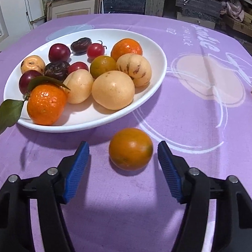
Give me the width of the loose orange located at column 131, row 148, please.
Roughly 3.6cm
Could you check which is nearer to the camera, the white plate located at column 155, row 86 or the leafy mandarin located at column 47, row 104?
The leafy mandarin
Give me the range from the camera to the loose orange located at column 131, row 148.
Roughly 10.3cm
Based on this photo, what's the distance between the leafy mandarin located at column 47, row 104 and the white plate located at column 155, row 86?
Roughly 11.0cm
